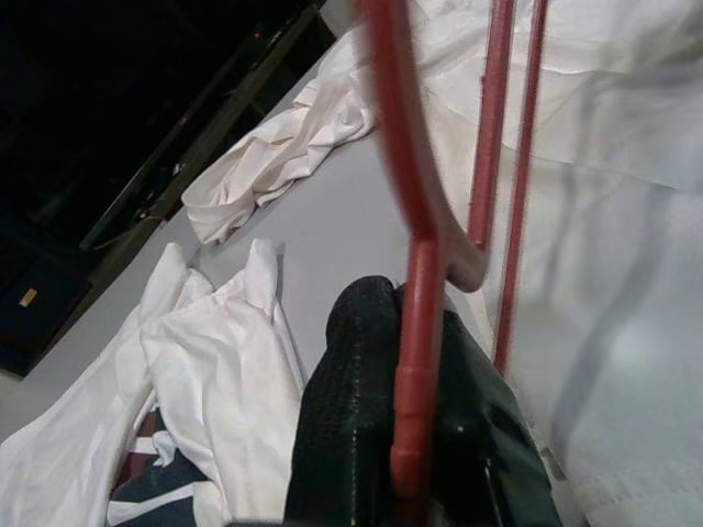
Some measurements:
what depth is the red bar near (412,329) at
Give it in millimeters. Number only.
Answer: 60
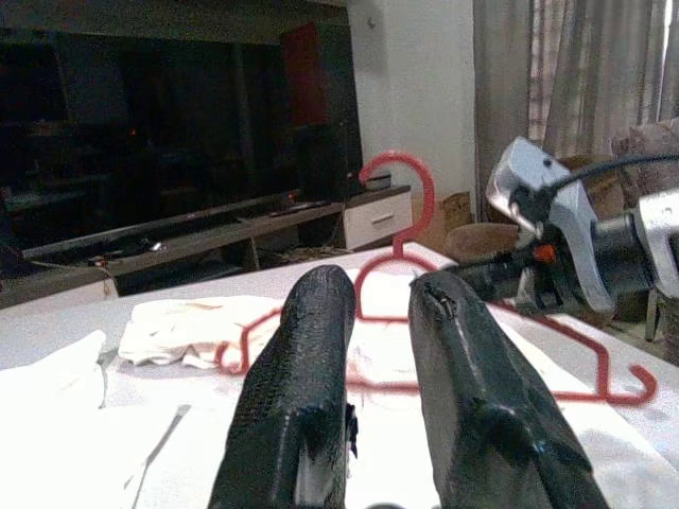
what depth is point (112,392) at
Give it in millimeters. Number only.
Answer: 418
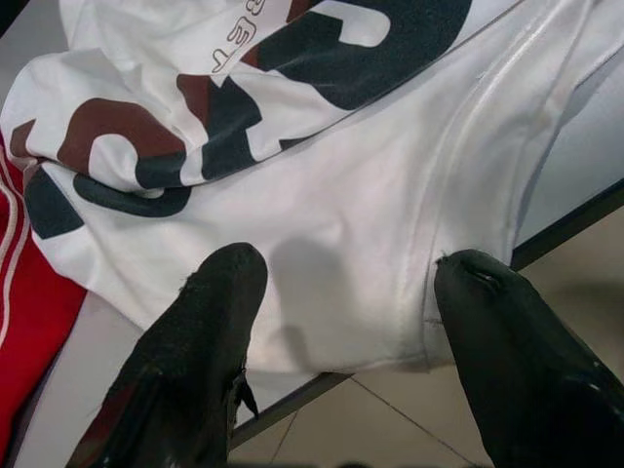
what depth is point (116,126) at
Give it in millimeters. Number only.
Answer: 193
